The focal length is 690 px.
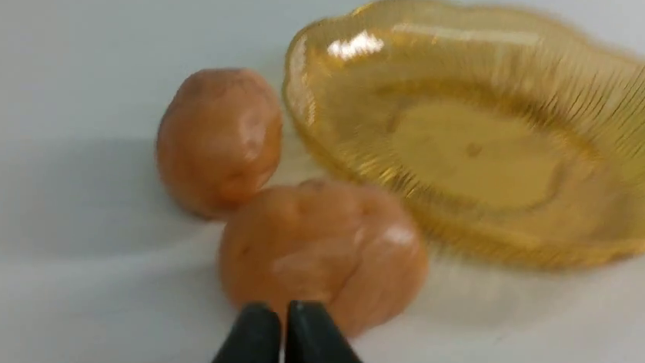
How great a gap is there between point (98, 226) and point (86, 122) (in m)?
0.091

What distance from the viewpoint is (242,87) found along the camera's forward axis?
1.042ft

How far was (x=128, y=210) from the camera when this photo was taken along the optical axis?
34.4cm

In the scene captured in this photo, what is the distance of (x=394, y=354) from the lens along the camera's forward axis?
31.3 cm

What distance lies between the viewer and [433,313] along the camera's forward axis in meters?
0.339

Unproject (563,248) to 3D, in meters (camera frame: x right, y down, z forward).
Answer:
(0.114, 0.032, 0.342)

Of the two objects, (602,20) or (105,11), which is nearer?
(105,11)

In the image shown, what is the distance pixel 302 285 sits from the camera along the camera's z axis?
10.55 inches

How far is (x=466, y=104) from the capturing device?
471 millimetres

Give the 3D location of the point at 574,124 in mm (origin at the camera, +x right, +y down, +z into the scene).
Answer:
(164, -37, 469)

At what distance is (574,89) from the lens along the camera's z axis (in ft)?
1.574

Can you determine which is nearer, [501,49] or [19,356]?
[19,356]

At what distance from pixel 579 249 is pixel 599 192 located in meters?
0.095

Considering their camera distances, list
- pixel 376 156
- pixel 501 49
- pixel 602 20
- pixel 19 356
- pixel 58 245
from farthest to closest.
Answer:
pixel 602 20
pixel 501 49
pixel 376 156
pixel 58 245
pixel 19 356

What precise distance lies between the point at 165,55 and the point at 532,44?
25.4 centimetres

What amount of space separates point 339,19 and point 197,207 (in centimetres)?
18.6

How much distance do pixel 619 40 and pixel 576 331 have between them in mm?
350

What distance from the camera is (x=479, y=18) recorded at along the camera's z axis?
0.496 m

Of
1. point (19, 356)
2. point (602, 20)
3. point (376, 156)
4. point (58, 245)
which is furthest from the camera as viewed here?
point (602, 20)

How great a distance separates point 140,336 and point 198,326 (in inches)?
1.00

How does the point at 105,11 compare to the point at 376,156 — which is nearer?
the point at 376,156

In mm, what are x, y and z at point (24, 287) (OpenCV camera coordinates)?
(-128, 45, 291)

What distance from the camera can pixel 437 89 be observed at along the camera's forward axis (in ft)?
1.554
